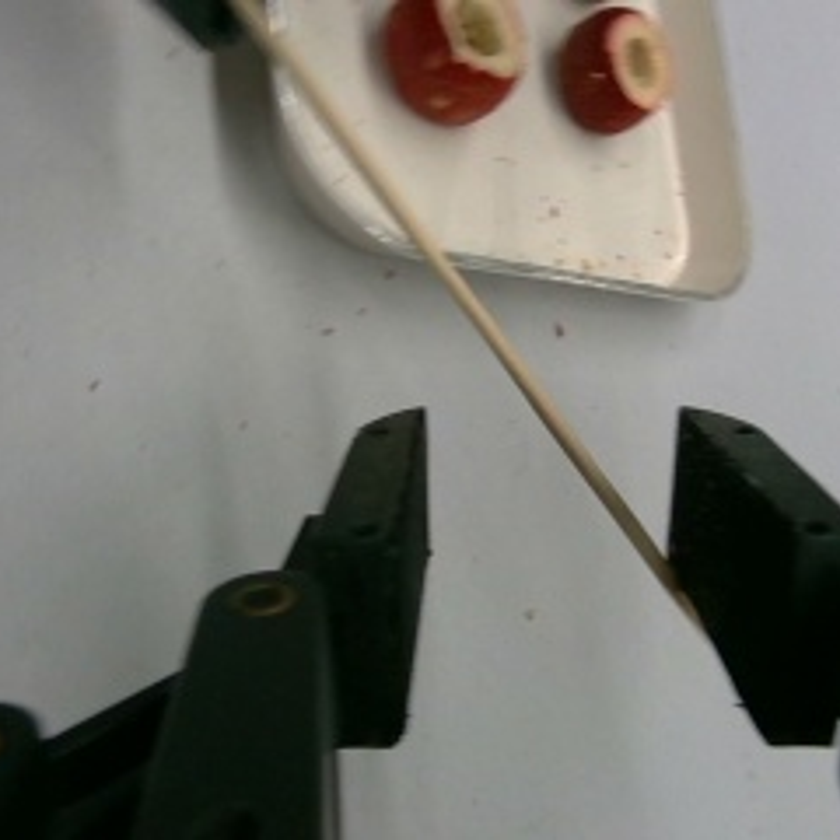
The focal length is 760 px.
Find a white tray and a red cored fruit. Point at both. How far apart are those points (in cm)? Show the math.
White tray: at (565, 204), depth ≈ 20.0 cm
Red cored fruit: at (453, 40), depth ≈ 15.5 cm
Gap in the image plane ≈ 3.5 cm
Depth gap = 20.0 - 15.5 = 4.5 cm
Distance = sqrt(gap in the image plane^2 + depth gap^2) = sqrt(3.5^2 + 4.5^2) = 5.7 cm
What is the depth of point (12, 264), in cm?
11.8
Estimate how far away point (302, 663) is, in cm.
6.0
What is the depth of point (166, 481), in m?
0.127
